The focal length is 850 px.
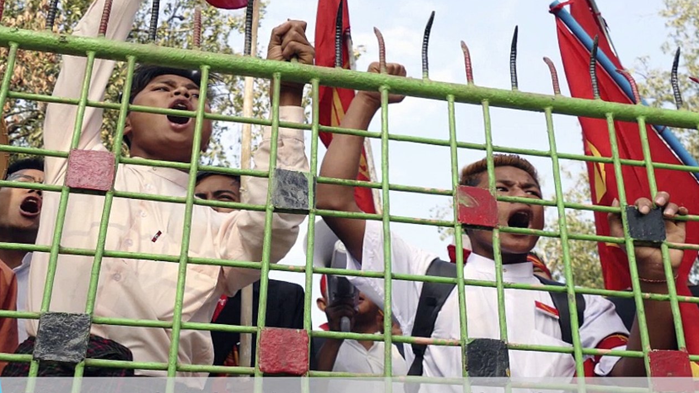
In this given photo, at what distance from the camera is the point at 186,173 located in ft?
9.75

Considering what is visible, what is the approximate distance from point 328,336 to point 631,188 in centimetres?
181

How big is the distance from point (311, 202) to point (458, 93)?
1.66 feet

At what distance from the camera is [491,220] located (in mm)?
1971

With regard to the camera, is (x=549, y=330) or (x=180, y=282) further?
(x=549, y=330)

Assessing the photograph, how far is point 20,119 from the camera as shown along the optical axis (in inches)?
375

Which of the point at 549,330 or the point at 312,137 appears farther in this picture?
the point at 549,330

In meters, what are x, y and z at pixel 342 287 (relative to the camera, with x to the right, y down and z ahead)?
(-0.03, 0.37, 3.43)

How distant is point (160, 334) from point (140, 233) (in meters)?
0.33

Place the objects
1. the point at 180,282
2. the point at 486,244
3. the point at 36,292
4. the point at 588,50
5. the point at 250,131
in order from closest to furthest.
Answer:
the point at 180,282
the point at 36,292
the point at 250,131
the point at 486,244
the point at 588,50

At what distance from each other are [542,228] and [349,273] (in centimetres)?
172

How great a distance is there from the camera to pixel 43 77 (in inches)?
354

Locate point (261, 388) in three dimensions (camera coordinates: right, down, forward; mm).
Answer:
(-177, 385, 1682)

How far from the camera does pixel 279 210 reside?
6.18ft

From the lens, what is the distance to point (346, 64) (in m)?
2.50

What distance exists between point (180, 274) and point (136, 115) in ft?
4.26

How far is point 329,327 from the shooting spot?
141 inches

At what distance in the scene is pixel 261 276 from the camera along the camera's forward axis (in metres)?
1.84

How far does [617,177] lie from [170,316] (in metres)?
1.26

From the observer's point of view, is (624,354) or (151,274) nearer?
(624,354)

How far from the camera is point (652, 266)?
212cm

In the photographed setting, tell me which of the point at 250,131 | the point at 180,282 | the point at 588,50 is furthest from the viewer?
the point at 588,50

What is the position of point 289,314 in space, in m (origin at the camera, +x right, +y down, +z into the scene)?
(-0.24, 0.48, 3.40)
